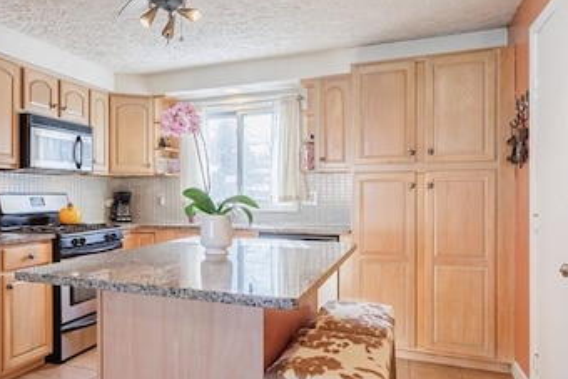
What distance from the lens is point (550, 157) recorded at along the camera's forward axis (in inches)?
101

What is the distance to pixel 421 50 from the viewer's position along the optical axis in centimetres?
371

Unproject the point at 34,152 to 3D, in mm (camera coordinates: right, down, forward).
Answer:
(-1837, -275, 3094)

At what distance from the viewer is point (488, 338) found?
3.48 metres

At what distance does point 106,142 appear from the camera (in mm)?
4109

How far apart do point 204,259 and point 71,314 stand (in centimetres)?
199

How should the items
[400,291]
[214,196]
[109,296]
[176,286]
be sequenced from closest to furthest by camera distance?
[176,286], [109,296], [400,291], [214,196]

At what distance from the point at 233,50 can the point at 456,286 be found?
2.46m

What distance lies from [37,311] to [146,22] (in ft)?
6.88

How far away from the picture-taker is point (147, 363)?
1457 millimetres

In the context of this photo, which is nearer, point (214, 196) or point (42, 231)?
point (42, 231)

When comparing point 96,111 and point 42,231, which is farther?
point 96,111

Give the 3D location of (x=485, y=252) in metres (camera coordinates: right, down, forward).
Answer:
(1.34, 0.45, 3.51)

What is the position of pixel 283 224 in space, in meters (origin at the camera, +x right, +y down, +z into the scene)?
(-0.04, 0.33, 4.40)

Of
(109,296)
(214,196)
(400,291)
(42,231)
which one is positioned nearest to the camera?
(109,296)

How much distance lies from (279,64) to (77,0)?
1899mm

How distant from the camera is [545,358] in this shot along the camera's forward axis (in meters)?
2.65

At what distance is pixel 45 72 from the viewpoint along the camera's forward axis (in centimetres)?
332

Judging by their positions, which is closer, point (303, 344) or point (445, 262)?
point (303, 344)

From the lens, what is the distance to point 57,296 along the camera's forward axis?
302 centimetres

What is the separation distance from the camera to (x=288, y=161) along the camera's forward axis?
442 cm

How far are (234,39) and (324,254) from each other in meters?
2.12

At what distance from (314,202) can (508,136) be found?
5.27ft
